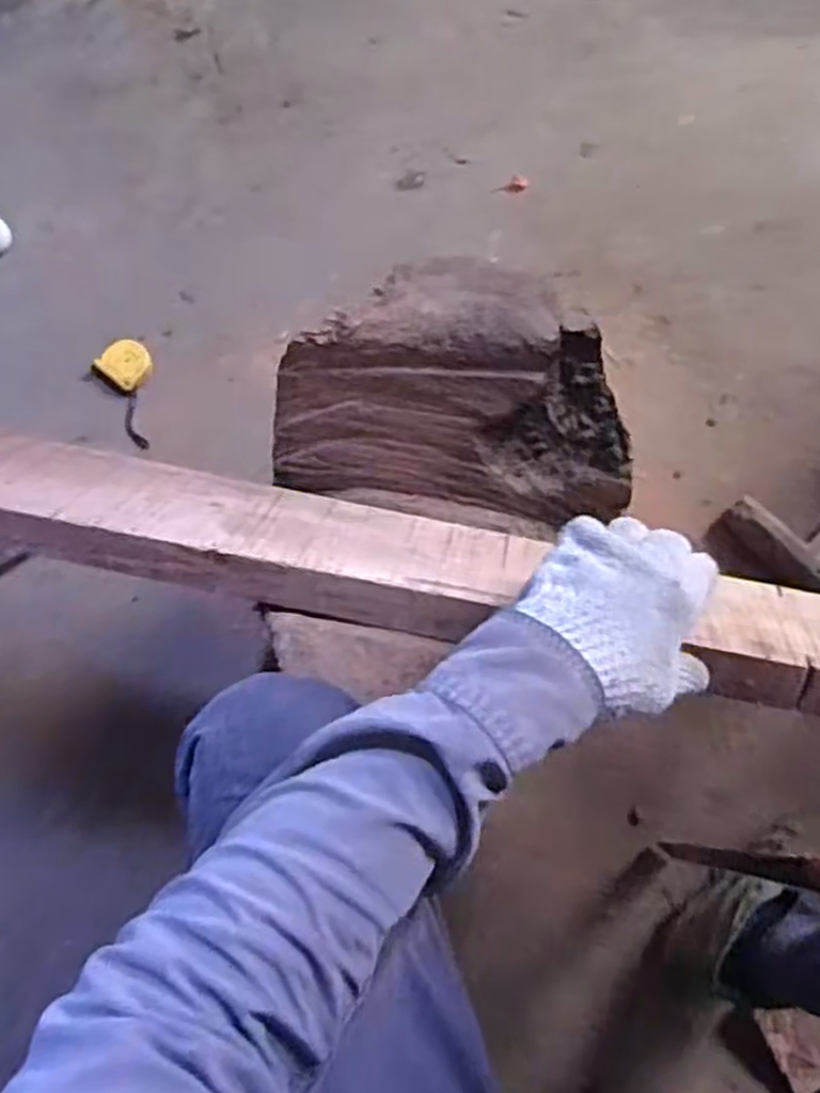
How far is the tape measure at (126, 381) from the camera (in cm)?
103.0
